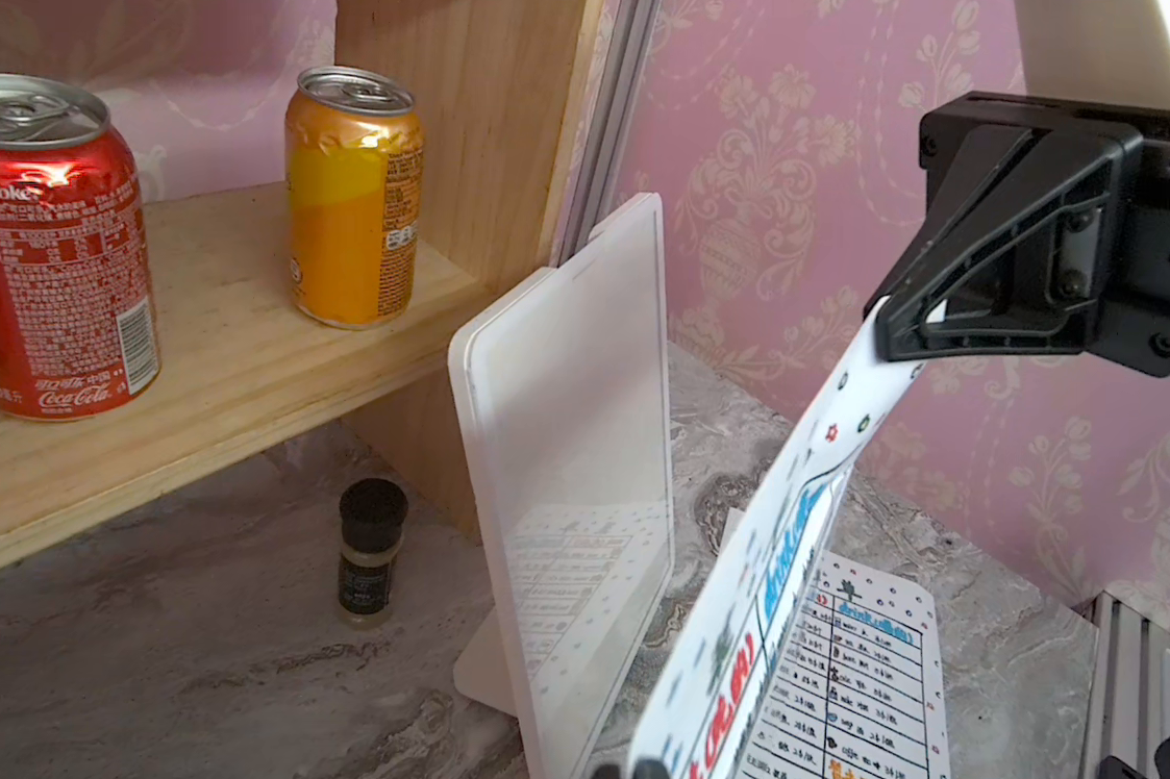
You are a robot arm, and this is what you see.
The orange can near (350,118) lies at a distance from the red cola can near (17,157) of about 13 centimetres.
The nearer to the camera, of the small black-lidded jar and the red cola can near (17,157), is the red cola can.
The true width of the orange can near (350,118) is 6 centimetres.
